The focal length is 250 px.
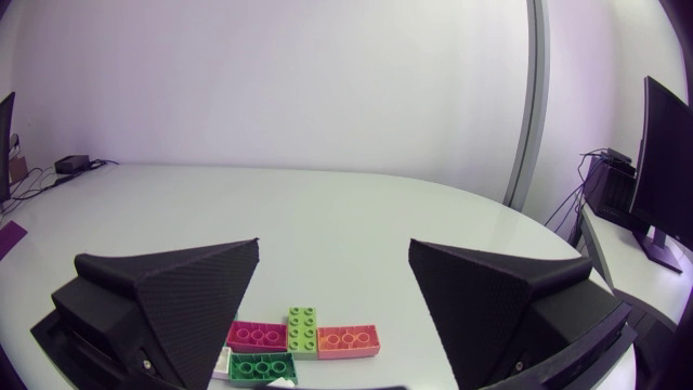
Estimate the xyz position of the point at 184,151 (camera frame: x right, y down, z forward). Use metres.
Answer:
(-0.534, -0.109, 0.740)

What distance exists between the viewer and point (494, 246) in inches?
16.06

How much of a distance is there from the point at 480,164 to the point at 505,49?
0.446 m

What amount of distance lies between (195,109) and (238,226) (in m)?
0.498

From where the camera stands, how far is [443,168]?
799 millimetres

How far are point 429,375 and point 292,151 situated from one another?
689mm

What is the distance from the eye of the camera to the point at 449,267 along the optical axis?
0.253 ft

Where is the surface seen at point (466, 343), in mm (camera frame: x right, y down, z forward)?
(43, 54, 62)

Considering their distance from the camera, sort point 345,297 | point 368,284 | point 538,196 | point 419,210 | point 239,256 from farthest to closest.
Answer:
point 538,196
point 419,210
point 368,284
point 345,297
point 239,256

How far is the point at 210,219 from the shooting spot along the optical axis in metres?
0.448

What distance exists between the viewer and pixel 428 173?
0.806 m

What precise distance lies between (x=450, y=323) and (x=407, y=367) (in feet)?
0.634

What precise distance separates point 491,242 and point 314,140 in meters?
0.564

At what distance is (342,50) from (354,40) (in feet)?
0.155

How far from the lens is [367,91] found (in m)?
0.699

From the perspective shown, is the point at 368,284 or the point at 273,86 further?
the point at 273,86

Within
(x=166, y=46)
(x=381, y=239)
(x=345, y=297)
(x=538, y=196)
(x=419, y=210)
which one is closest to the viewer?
(x=345, y=297)

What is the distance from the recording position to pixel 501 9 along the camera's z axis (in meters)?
0.572

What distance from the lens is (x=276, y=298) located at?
286 millimetres

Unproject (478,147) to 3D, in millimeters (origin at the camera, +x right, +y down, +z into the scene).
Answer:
(501, -123, 773)

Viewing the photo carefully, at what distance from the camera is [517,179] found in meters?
0.575

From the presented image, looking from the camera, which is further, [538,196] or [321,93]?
[538,196]

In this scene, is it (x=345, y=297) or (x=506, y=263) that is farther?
(x=345, y=297)
